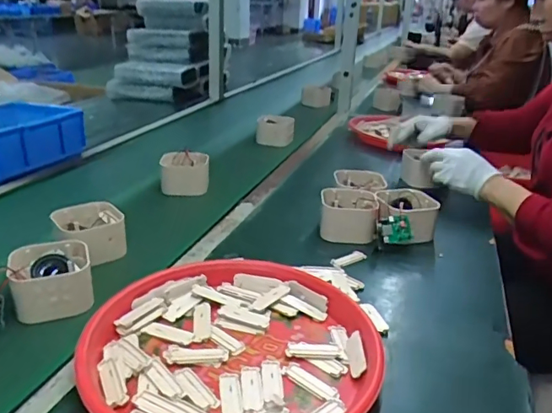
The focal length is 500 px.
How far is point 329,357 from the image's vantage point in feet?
1.67

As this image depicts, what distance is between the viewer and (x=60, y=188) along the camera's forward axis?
103.4cm

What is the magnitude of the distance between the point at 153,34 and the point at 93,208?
43.16 inches

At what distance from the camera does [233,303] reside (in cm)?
58.1

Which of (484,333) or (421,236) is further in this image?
(421,236)

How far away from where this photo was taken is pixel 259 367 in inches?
19.50

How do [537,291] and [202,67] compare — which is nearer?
[537,291]

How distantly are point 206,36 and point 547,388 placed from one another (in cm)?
133.9

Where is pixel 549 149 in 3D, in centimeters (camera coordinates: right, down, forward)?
(47.8, -10.0, 87.8)

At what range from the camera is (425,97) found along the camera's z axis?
6.075 feet

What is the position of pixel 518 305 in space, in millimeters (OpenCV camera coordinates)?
(418, 171, 862)

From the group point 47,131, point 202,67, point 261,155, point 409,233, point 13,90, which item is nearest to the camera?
point 409,233

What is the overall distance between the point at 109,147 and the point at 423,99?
46.39 inches

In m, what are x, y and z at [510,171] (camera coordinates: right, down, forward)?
(0.777, -0.116, 1.662)

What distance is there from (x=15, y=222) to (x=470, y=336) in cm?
77.9

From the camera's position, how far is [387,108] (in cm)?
163.9

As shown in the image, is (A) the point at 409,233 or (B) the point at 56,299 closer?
(B) the point at 56,299

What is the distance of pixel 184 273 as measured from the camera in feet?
1.99

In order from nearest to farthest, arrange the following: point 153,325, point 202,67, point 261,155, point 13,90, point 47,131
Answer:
point 153,325
point 47,131
point 261,155
point 202,67
point 13,90

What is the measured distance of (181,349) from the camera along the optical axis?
0.51m

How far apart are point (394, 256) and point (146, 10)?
1.38 metres

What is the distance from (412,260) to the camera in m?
0.73

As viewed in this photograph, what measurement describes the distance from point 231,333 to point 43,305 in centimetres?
21.8
